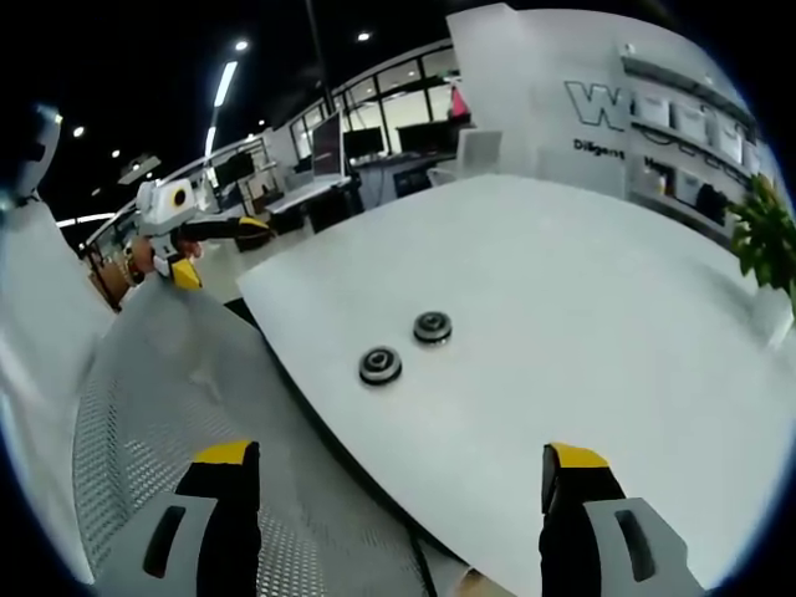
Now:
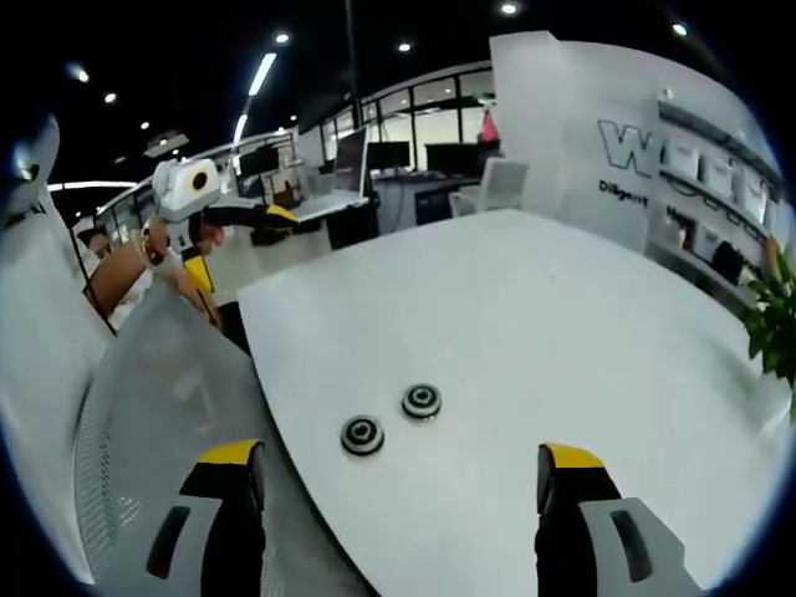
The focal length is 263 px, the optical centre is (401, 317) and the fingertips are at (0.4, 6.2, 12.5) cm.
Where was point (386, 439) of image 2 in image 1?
[403, 366]
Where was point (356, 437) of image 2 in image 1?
[373, 365]
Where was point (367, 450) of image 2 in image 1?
[385, 378]
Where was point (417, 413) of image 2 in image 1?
[429, 338]
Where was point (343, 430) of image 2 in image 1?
[360, 362]
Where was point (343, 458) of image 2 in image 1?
[362, 389]
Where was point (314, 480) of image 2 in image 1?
[335, 418]
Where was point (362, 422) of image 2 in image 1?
[378, 352]
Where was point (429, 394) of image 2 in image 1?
[439, 319]
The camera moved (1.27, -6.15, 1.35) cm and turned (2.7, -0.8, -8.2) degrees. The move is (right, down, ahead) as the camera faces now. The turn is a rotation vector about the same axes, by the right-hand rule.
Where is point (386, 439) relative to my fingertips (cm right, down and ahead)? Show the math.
In image 1: (403, 366)
Lens distortion: too large to triangulate
Depth ≈ 25.1 cm
Right of the camera ≈ -1.5 cm
Down from the camera ≈ 12.6 cm
Offset = (right, down, depth) - fingertips = (-1.5, 12.6, 25.1) - (0.4, 6.2, 12.5) = (-1.9, 6.4, 12.6) cm
Would closing now pinch that exact spot? no
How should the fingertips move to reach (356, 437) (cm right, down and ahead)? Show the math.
In image 1: (373, 365)
Lens distortion: too large to triangulate
Depth ≈ 23.4 cm
Right of the camera ≈ -4.3 cm
Down from the camera ≈ 11.6 cm
Offset = (right, down, depth) - fingertips = (-4.3, 11.6, 23.4) - (0.4, 6.2, 12.5) = (-4.7, 5.4, 10.9) cm
Would closing now pinch that exact spot? no
